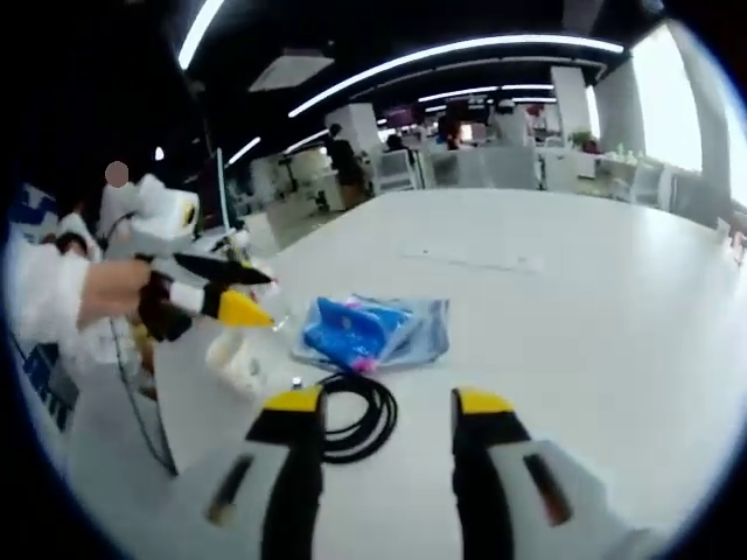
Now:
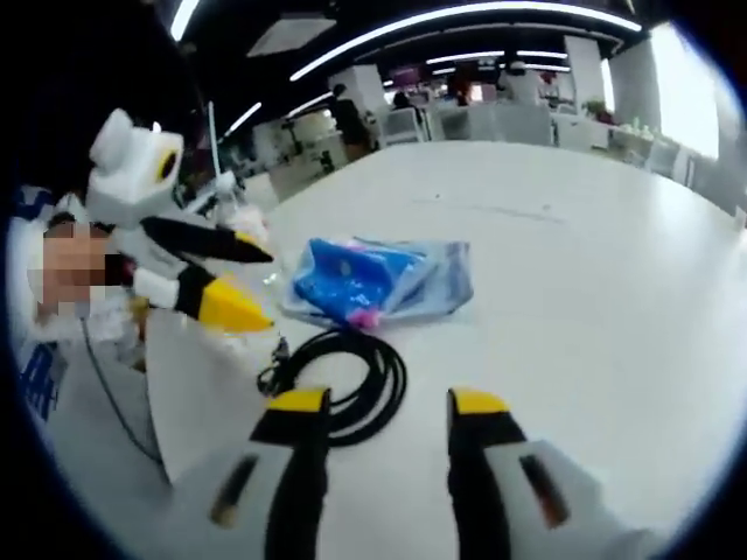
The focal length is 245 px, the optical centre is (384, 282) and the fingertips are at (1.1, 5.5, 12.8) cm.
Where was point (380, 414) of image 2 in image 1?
[376, 439]
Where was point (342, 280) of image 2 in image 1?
[344, 333]
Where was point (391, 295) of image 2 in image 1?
[385, 347]
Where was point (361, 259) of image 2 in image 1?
[359, 317]
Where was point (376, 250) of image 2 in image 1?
[372, 307]
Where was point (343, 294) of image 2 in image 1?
[346, 345]
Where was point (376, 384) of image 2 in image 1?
[373, 417]
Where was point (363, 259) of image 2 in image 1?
[361, 317]
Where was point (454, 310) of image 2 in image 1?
[435, 359]
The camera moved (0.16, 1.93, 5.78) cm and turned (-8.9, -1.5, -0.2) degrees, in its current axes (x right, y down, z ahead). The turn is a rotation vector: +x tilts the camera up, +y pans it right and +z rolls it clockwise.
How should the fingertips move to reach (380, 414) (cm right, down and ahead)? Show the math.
Match in image 1: (376, 439)
Lens distortion: too large to triangulate
Depth by eye ≈ 15.6 cm
Right of the camera ≈ -0.3 cm
Down from the camera ≈ 9.4 cm
From the fingertips = (right, down, depth) - fingertips = (-0.3, 9.4, 15.6) - (1.1, 5.5, 12.8) = (-1.4, 3.9, 2.8) cm
Between the fingers? no
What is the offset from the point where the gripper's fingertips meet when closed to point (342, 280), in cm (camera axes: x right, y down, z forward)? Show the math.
Match in image 1: (344, 333)
Lens distortion: too large to triangulate
Depth by eye ≈ 25.9 cm
Right of the camera = (x - centre x) * depth / focal length = (342 - 384) * 25.9 / 245 = -4.4 cm
Down from the camera = (y - centre y) * depth / focal length = (280 - 282) * 25.9 / 245 = -0.2 cm
From the fingertips = (right, down, depth) - fingertips = (-4.4, -0.2, 25.9) - (1.1, 5.5, 12.8) = (-5.5, -5.7, 13.1) cm
Between the fingers? no
